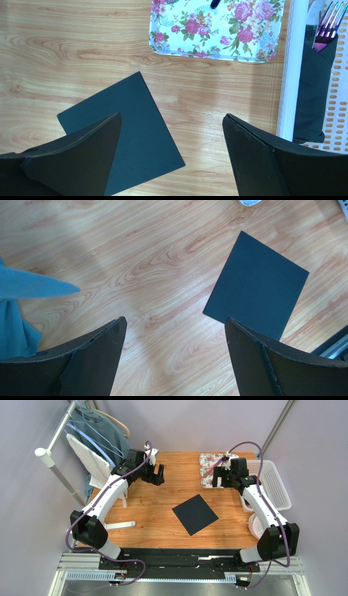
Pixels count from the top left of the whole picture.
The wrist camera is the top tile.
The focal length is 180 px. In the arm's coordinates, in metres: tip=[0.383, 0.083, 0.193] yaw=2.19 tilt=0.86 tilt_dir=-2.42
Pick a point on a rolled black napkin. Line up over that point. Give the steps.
Rolled black napkin: pixel (314, 93)
Where the gripper would land: (184, 103)
Error right in the picture ≈ 0.212 m
Error up in the picture ≈ 0.017 m
Picture right, in the arm's axes = (cos(yaw), sin(yaw)) = (cos(2.19), sin(2.19)) = (-0.580, 0.814)
Picture up, in the arm's axes = (-sin(yaw), cos(yaw)) = (-0.814, -0.580)
Move = error right × picture right + error up × picture up = 0.212 × (-0.580, 0.814) + 0.017 × (-0.814, -0.580) = (-0.137, 0.163) m
Goal = tip + move = (0.383, 0.083) + (-0.137, 0.163) = (0.246, 0.246) m
Distance to move = √((-0.137)² + 0.163²) = 0.213 m
Lined up before moving (within 0.02 m)? 0.213 ≥ 0.02, so no
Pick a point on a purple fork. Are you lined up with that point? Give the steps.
Purple fork: pixel (326, 28)
Where the gripper would land: (184, 103)
Error right in the picture ≈ 0.225 m
Error up in the picture ≈ 0.118 m
Picture right, in the arm's axes = (cos(yaw), sin(yaw)) = (cos(2.19), sin(2.19)) = (-0.580, 0.814)
Picture up, in the arm's axes = (-sin(yaw), cos(yaw)) = (-0.814, -0.580)
Move = error right × picture right + error up × picture up = 0.225 × (-0.580, 0.814) + 0.118 × (-0.814, -0.580) = (-0.227, 0.115) m
Goal = tip + move = (0.383, 0.083) + (-0.227, 0.115) = (0.156, 0.198) m
Distance to move = √((-0.227)² + 0.115²) = 0.254 m
Lined up (within 0.02 m)? 0.254 ≥ 0.02, so no
